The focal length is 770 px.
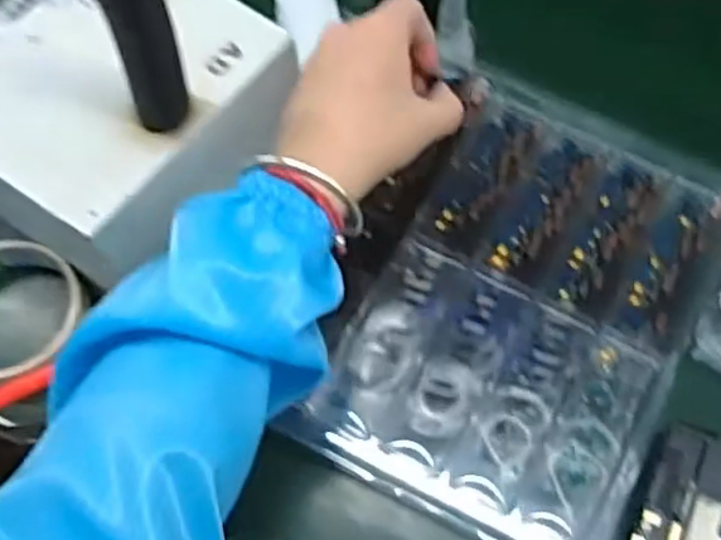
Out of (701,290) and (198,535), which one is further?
(701,290)

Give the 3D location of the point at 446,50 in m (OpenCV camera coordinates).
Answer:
(0.059, -0.144, 0.536)

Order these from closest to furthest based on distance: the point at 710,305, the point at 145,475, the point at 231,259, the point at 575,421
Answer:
the point at 145,475 < the point at 231,259 < the point at 575,421 < the point at 710,305

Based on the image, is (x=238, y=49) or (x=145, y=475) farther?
(x=238, y=49)

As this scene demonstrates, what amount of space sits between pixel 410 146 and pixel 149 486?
20.8 cm

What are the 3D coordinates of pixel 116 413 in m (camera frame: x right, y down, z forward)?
(-0.095, 0.057, 0.306)

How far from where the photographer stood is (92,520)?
0.277m

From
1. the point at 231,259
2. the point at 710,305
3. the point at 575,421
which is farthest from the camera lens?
the point at 710,305

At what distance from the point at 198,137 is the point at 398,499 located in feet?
0.714

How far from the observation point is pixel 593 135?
19.94 inches

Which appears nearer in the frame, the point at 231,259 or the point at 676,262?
the point at 231,259

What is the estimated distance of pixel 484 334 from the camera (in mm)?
440

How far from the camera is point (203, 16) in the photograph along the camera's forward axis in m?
0.446

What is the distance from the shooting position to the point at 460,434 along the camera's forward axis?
0.423 meters

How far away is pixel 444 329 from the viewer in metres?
0.444

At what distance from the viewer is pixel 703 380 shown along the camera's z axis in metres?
0.425

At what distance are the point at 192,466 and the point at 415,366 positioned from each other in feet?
0.573

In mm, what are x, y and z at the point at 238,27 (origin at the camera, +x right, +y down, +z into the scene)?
(-64, -128, 443)

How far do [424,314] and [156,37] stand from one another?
0.196 m

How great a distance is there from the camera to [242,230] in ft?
1.115

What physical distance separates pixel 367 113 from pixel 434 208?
0.115 m

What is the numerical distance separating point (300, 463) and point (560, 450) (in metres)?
0.143

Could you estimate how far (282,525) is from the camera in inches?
16.22
